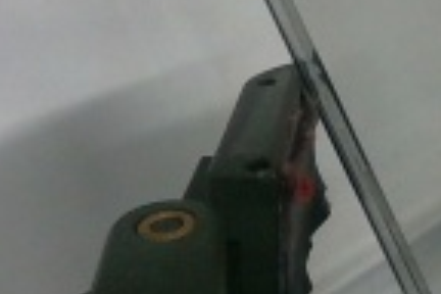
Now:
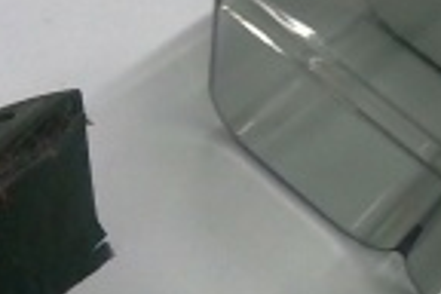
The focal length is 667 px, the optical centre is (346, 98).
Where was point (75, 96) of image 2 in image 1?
on the gripper
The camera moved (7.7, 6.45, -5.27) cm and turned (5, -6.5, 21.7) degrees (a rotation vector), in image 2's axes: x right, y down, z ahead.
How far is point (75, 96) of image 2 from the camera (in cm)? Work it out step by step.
In image 1: it moves with the camera, so can't triangulate
Estimated depth: about 8.6 cm
